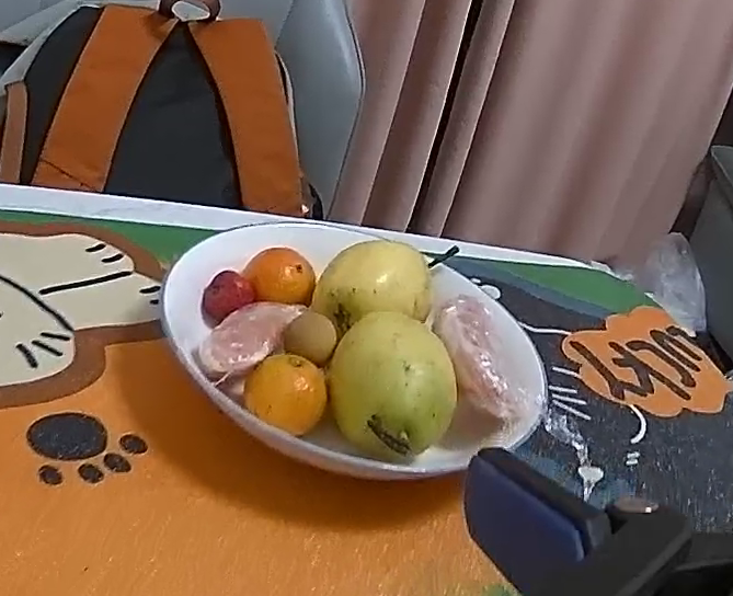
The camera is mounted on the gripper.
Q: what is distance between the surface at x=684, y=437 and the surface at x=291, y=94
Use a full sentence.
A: The surface at x=291, y=94 lies at a distance from the surface at x=684, y=437 of about 21.5 inches.
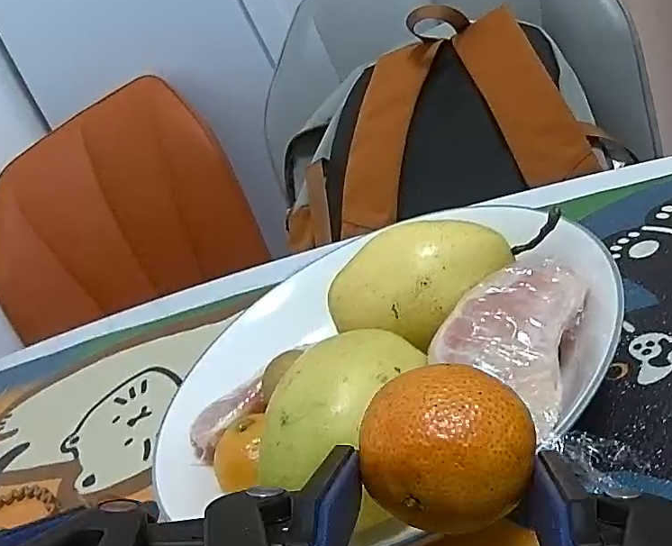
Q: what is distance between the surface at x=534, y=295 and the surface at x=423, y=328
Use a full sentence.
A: The surface at x=423, y=328 lies at a distance from the surface at x=534, y=295 of about 1.8 inches.
